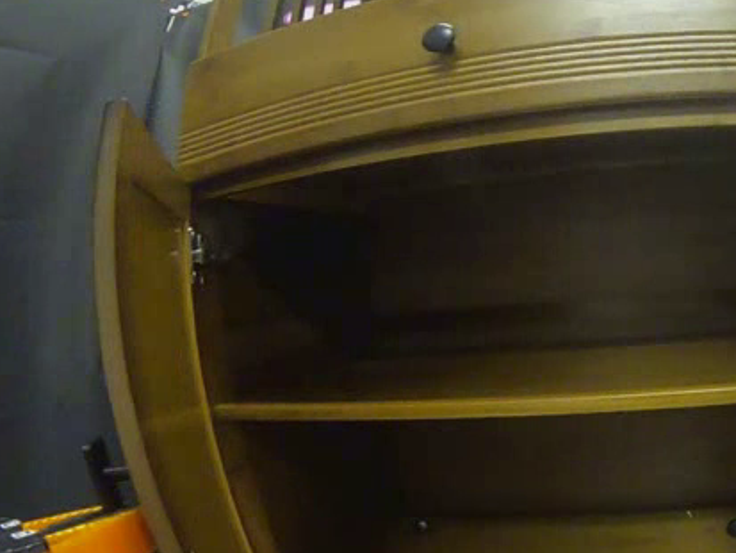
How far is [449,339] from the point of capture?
32.04 inches

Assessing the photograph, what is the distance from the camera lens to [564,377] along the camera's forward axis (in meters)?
0.484

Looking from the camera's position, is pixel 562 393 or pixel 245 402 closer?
pixel 562 393

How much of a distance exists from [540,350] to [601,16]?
465 millimetres

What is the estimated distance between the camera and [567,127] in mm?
384

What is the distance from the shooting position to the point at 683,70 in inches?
13.15

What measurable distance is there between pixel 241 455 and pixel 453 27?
0.498 meters

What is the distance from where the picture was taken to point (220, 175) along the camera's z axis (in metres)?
0.539

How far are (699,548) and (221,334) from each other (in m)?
0.642

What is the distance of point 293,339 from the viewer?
0.706 metres

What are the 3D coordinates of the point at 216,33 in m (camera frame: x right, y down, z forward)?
(-0.202, -0.299, 0.579)

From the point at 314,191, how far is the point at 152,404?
0.315 m

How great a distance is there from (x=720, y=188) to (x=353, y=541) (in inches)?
29.47

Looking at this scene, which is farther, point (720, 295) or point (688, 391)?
point (720, 295)

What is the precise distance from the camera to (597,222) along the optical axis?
0.715m

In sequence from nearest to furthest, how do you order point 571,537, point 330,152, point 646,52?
point 646,52, point 330,152, point 571,537

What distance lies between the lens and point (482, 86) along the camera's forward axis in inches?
15.95

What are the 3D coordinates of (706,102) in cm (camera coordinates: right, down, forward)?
(22.0, -14.8, 33.3)

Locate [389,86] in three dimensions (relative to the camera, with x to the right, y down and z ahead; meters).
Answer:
(0.005, -0.170, 0.442)

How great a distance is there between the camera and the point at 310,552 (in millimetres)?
644

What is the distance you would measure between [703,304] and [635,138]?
0.381 m

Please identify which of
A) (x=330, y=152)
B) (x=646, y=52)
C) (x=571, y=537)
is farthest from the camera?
(x=571, y=537)

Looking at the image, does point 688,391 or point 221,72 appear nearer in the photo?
point 688,391
